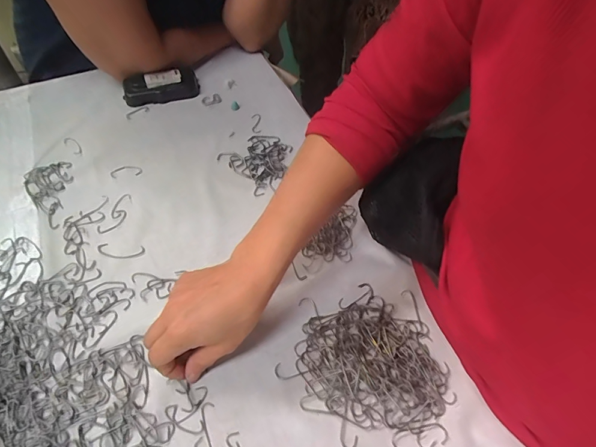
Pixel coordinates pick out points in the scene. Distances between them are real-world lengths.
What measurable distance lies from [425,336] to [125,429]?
0.280 m

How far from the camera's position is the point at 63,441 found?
29.5cm

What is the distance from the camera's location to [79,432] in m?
0.299

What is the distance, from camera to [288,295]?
38.1 centimetres

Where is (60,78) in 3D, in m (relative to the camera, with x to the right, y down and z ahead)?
(-0.363, -0.222, 0.550)

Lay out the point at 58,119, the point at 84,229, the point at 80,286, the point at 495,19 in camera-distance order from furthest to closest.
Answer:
the point at 58,119
the point at 84,229
the point at 80,286
the point at 495,19

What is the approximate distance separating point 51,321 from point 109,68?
1.203 feet

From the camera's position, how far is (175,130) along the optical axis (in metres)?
0.514

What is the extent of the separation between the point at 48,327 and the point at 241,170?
272 mm

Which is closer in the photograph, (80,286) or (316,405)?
(316,405)

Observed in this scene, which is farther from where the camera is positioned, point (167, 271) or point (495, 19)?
point (167, 271)

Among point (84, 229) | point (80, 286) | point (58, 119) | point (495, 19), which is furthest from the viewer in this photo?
point (58, 119)

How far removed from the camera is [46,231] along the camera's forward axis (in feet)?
1.321

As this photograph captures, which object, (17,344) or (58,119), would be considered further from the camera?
(58,119)

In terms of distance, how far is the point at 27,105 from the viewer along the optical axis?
1.676 ft

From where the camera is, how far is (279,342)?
1.166 ft

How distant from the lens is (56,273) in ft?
1.231

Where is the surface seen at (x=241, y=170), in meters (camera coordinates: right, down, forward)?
(-0.074, -0.069, 0.480)

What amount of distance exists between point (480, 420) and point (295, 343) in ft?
0.553

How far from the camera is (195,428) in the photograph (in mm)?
310

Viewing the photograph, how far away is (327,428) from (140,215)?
0.298 metres

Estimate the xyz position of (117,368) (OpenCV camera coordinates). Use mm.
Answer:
(-165, 132, 330)

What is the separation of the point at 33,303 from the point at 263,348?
0.233 metres
